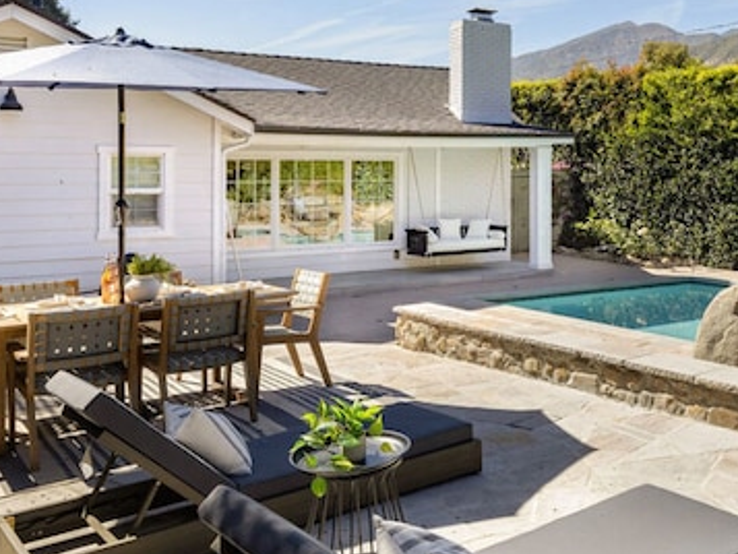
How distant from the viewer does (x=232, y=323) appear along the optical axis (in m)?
7.11

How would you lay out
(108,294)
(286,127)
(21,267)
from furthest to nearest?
1. (286,127)
2. (21,267)
3. (108,294)

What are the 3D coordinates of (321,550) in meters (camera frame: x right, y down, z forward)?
(-0.13, 0.79, 2.50)

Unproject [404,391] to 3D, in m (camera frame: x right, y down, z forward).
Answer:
(0.34, 1.06, 7.84)

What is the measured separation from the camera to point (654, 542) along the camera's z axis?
3.61m

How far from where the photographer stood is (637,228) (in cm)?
1740

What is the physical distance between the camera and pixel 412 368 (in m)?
8.76

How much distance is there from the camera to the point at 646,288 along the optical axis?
1501cm

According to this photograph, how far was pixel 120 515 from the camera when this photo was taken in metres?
4.80

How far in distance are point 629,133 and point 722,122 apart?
215cm

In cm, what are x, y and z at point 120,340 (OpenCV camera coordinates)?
(-181, 46, 656)

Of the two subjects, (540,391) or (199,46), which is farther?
(199,46)

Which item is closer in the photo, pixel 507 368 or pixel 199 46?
pixel 507 368

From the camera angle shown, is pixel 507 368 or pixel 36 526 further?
pixel 507 368

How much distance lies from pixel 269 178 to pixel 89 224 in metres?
4.48

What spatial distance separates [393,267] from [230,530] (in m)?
14.0

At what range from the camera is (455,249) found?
643 inches

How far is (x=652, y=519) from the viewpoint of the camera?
384cm

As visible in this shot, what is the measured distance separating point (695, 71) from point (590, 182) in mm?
3548

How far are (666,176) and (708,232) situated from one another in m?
1.47

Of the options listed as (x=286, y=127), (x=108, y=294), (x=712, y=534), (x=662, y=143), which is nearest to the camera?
(x=712, y=534)

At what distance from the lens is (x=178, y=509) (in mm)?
4684

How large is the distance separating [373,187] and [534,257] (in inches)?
138
